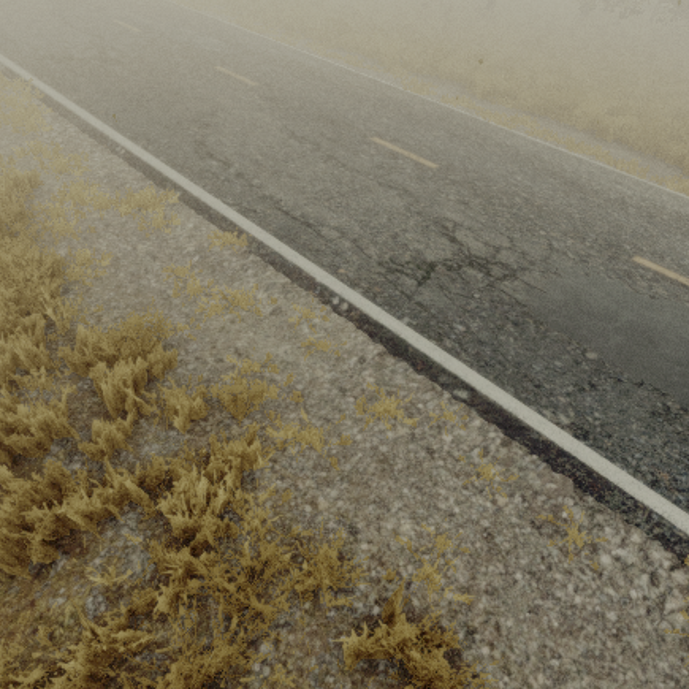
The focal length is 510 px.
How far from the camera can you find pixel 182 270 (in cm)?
590

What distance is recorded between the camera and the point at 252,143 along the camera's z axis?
8.55 metres

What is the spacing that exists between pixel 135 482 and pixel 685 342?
219 inches

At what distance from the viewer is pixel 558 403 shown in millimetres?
4600

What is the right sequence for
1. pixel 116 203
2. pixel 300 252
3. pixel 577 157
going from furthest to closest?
pixel 577 157
pixel 116 203
pixel 300 252

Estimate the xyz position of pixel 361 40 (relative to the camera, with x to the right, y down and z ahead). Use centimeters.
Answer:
(58, -941, 1566)

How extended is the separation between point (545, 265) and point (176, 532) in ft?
17.1

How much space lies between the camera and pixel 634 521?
3841 mm

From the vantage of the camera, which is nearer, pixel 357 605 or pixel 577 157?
pixel 357 605

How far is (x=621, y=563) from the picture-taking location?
3.63 m

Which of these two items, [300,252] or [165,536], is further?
[300,252]

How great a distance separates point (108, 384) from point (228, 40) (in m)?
13.2

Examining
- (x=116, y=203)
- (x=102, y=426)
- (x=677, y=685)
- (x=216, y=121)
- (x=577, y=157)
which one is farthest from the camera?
(x=577, y=157)

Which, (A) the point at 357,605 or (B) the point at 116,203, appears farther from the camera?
(B) the point at 116,203

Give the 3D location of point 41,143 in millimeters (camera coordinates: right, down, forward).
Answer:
(-4747, -3177, 8295)

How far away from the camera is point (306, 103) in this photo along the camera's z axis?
10359 millimetres

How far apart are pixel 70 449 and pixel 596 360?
191 inches

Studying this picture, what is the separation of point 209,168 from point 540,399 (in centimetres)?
587

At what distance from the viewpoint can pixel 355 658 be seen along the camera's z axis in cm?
295

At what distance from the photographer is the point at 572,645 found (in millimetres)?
3198

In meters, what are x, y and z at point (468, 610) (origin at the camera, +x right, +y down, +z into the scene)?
(0.83, 1.76, 3.32)

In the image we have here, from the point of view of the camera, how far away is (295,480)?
13.1 ft
